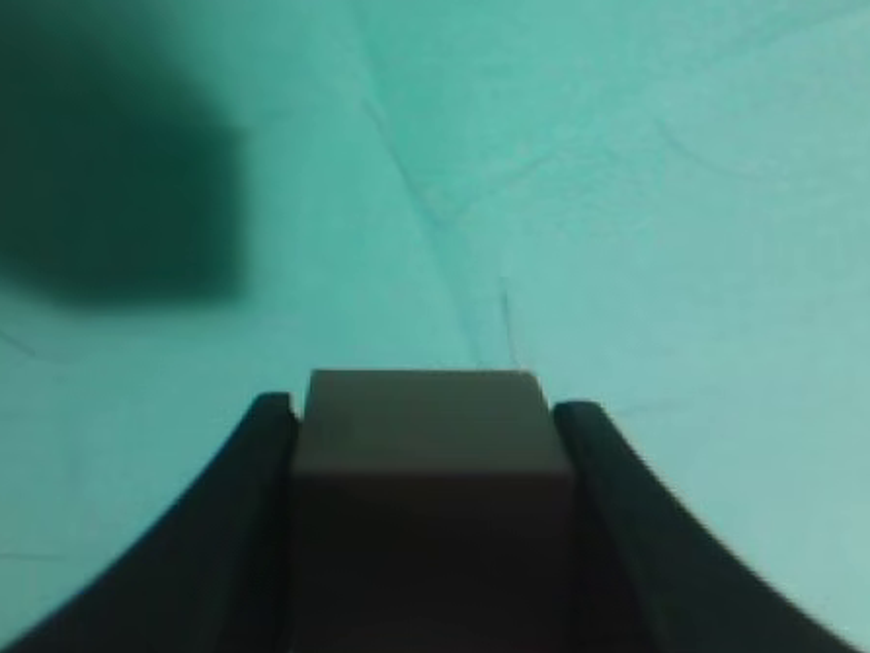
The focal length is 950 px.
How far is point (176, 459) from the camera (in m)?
0.186
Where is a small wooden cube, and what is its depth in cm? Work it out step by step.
Pixel: (434, 478)
Edges: (293, 529), (572, 529)
Size in pixels = 572 - 293 = 279 px
True size ≈ 3.0 cm
Distance = focal length * true size / size in pixels = 950 * 3.0 / 279 = 10.2 cm
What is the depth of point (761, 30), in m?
0.188
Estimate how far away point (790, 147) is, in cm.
19.3
